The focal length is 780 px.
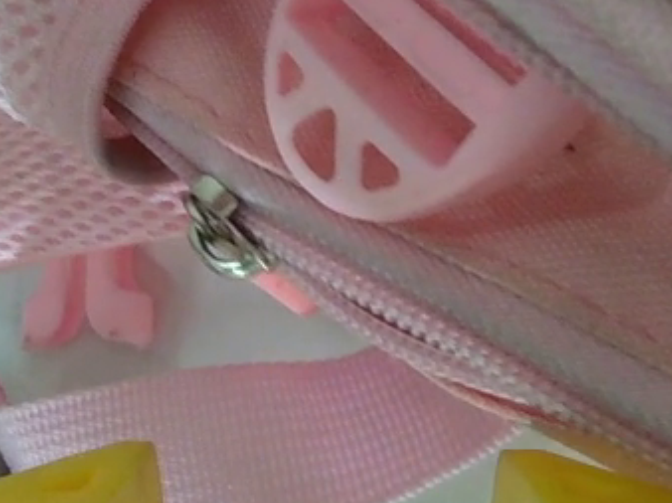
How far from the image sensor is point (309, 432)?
11.5 centimetres

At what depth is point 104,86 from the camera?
88 millimetres

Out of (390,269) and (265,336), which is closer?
(390,269)

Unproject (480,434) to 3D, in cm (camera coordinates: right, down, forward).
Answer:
(1.9, 2.4, 10.7)

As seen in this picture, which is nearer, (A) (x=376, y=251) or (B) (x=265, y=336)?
(A) (x=376, y=251)

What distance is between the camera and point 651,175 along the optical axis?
75 mm

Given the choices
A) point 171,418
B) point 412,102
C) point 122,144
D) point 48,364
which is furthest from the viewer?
point 48,364

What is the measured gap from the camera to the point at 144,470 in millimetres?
84

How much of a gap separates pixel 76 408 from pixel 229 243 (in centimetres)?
5.5

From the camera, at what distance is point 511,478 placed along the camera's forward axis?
0.273 ft

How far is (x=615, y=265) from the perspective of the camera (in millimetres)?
75

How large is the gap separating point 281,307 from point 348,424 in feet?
0.08

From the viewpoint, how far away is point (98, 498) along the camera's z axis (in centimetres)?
7.5

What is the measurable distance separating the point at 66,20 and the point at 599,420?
6.9 centimetres

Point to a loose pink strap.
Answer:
(267, 448)

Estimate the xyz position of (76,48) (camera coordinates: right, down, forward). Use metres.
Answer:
(-0.029, -0.023, 0.087)

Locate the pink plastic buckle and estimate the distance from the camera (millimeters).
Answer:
(384, 100), 72 millimeters

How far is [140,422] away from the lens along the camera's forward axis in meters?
0.12

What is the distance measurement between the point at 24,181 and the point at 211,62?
51mm
